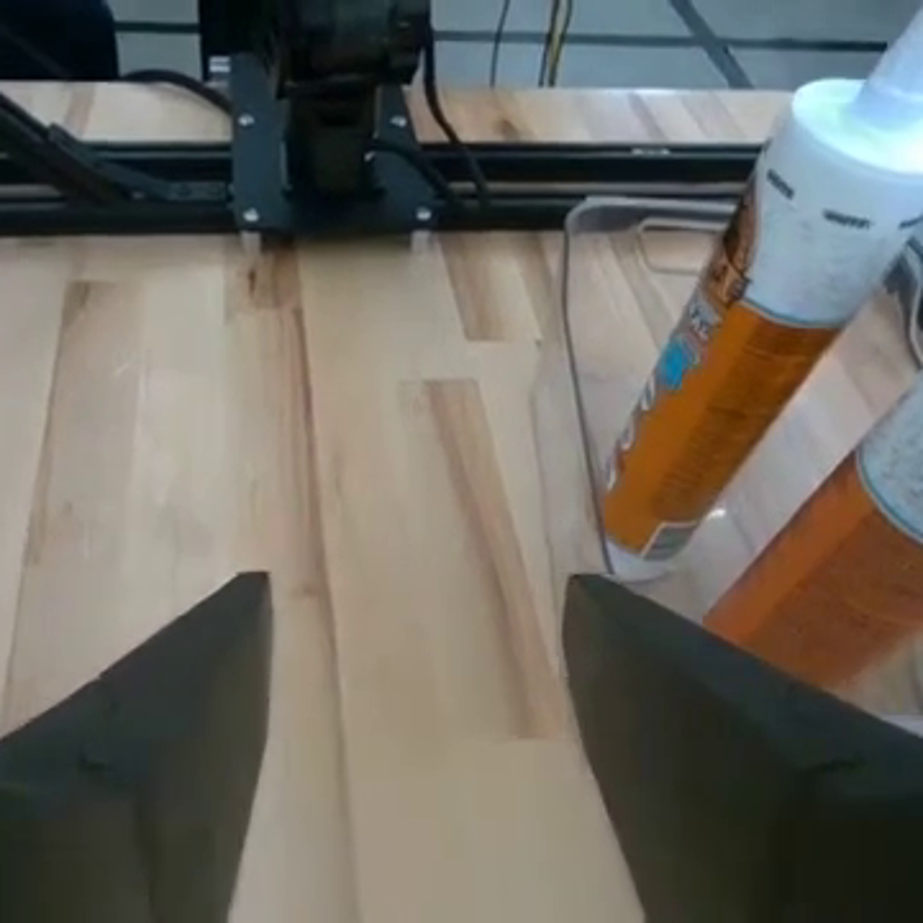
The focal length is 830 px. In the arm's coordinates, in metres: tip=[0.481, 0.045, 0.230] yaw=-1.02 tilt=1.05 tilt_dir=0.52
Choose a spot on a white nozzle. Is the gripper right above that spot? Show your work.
White nozzle: pixel (903, 85)
Going straight down, the gripper lands: below the image
Gap right in the image ≈ 0.132 m
Gap up in the image ≈ 0.154 m
Image right, in the arm's axes = (cos(yaw), sin(yaw)) = (cos(-1.02), sin(-1.02)) = (0.523, -0.852)
Image up, in the arm's axes = (-sin(yaw), cos(yaw)) = (0.852, 0.523)
Move = gap right * image right + gap up * image up = 0.132 * (0.523, -0.852) + 0.154 * (0.852, 0.523) = (0.200, -0.032) m
New position = tip + move = (0.481, 0.045) + (0.200, -0.032) = (0.681, 0.013) m
Distance to move = sqrt(0.200^2 + (-0.032)^2) = 0.203 m
Lined up (within 0.02 m)? 0.203 >= 0.02, so no
